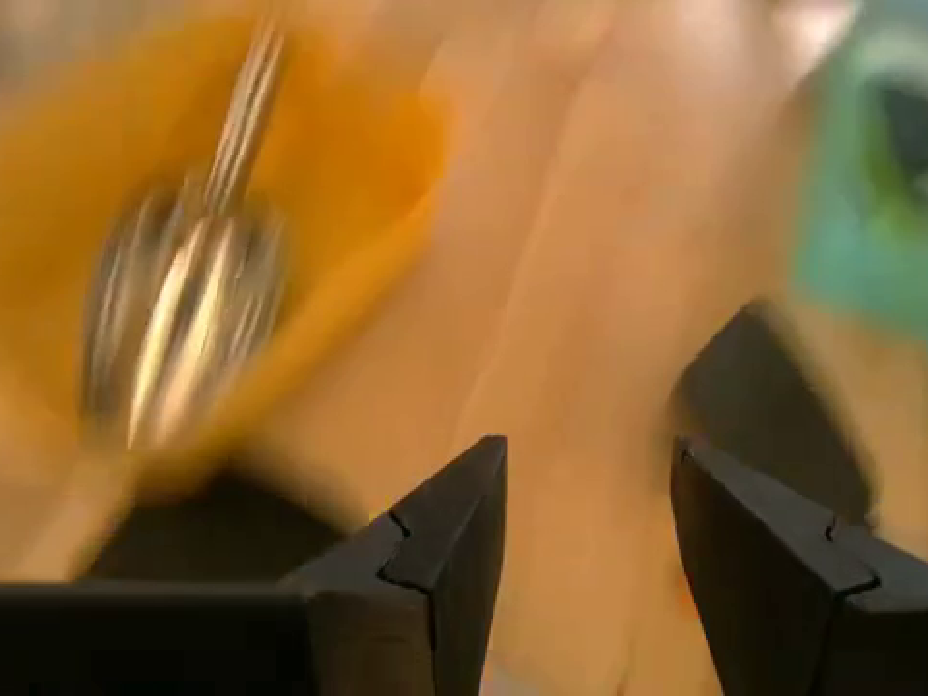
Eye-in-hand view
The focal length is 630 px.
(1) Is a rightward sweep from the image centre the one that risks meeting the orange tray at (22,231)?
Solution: No
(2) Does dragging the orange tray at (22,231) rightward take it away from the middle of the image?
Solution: No
